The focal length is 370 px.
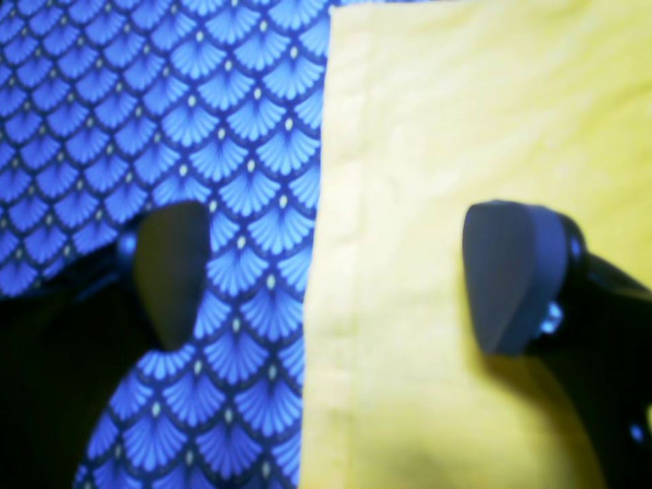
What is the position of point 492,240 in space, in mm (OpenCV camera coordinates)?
(40, -1, 87)

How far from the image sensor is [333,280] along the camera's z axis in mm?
159

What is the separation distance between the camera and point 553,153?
0.451ft

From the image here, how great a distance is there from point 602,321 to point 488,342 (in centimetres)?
2.5

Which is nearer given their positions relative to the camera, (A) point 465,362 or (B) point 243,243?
(A) point 465,362

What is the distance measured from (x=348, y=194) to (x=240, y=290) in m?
0.07

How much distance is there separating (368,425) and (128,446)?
12.2cm

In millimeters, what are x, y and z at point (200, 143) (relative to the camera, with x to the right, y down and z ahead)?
(-68, -54, 201)

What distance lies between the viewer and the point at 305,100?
18.5 centimetres

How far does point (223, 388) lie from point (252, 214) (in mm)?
82

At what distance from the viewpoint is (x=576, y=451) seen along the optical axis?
0.12m

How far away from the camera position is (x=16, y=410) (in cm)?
5.3

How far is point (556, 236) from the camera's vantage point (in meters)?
0.07

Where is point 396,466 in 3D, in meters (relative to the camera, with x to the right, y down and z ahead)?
(0.027, 0.084, 0.137)

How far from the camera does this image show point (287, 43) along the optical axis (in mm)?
196

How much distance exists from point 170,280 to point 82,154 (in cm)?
19.6

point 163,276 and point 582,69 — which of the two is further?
point 582,69

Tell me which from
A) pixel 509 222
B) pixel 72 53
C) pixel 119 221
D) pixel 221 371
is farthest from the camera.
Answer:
pixel 72 53

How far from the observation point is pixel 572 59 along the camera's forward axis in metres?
0.14

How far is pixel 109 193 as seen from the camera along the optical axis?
8.50 inches

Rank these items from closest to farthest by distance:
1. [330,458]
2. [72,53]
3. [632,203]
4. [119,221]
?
[632,203] → [330,458] → [119,221] → [72,53]

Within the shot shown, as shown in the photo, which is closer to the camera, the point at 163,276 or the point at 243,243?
the point at 163,276

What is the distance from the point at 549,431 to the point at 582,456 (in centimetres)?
1.2
